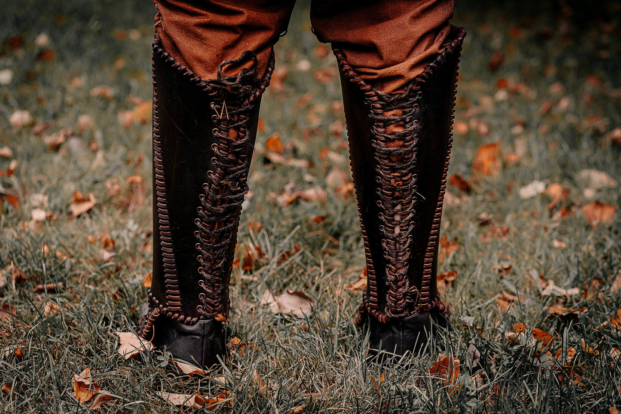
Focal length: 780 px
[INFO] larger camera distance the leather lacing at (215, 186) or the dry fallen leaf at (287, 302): The dry fallen leaf
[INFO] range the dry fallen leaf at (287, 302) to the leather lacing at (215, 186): 27.8 cm
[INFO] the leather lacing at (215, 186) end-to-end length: 32.2 cm
